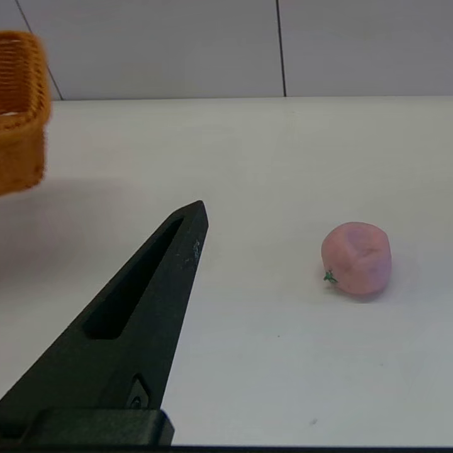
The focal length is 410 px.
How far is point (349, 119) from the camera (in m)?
0.656
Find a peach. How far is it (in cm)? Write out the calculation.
Location: (355, 250)
Opposite edges: (356, 222), (356, 295)
Size in pixels = 295 - 222 = 73 px
Actual size ≈ 6.9 cm
Depth = focal length × actual size / size in pixels = 410 × 6.9 / 73 = 38.8 cm
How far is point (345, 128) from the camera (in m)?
0.636
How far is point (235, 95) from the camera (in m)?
0.724
